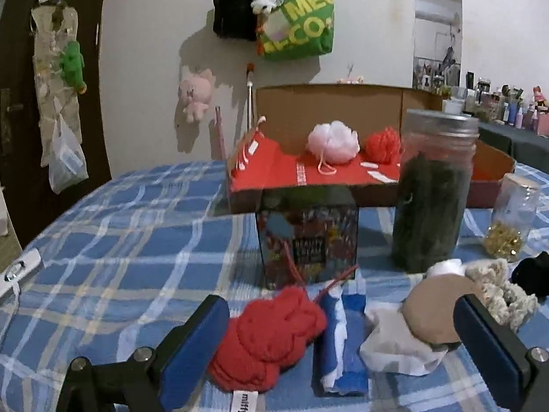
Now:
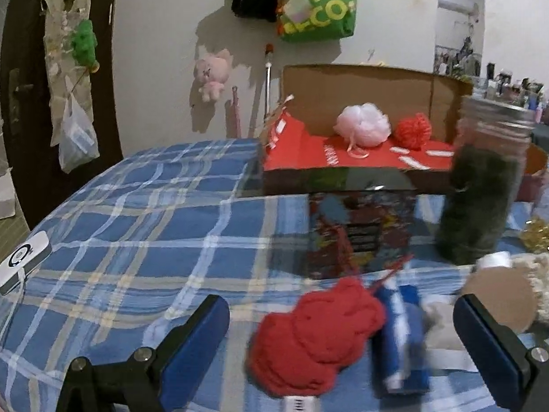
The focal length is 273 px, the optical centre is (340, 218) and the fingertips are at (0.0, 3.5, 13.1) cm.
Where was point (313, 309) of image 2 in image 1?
[255, 314]
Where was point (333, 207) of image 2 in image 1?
[279, 224]
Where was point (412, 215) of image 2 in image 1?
[358, 228]
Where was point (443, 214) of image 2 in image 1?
[394, 226]
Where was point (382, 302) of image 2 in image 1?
[324, 309]
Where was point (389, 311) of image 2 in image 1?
[331, 318]
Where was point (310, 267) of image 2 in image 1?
[266, 279]
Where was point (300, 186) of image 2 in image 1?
[255, 204]
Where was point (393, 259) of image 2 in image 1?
[343, 270]
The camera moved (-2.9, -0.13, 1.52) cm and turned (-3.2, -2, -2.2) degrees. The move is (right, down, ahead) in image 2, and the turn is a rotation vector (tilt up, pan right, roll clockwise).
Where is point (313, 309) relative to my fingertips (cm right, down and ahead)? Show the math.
Same point in image 1: (255, 314)
Lens distortion: too large to triangulate
Depth ≈ 12.5 cm
Right of the camera ≈ -1.3 cm
Down from the camera ≈ 4.4 cm
Offset = (right, down, depth) - fingertips = (-1.3, 4.4, 12.5) - (0.0, 3.5, 13.1) = (-1.3, 0.9, -0.6) cm
Between the fingers? yes
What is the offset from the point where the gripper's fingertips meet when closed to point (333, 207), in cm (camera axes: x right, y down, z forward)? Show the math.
Same point in image 1: (279, 224)
Lens distortion: small
Corrected for the turn = (279, 224) rotated by (3.2, 2, 2.2) degrees = (289, 207)
Parallax in x = 289 - 333 = -44 px
Pixels from centre = 289 - 340 = -51 px
Depth = (focal length × move right - pixels from centre × move ahead) / parallax = (273 × (-2.9) - (-51) × 1.52) / (-44) = (-791.7 - (-77.52)) / (-44) = -714.18 / (-44) = 16.2 cm
Right of the camera = (x - centre x) × depth / focal length = (333 - 340) × 16.2 / 273 = -0.4 cm
Down from the camera = (y - centre y) × depth / focal length = (207 - 218) × 16.2 / 273 = -0.7 cm
Offset = (right, down, depth) - fingertips = (-0.4, -0.7, 16.2) - (0.0, 3.5, 13.1) = (-0.4, -4.2, 3.1) cm
Between the fingers? no
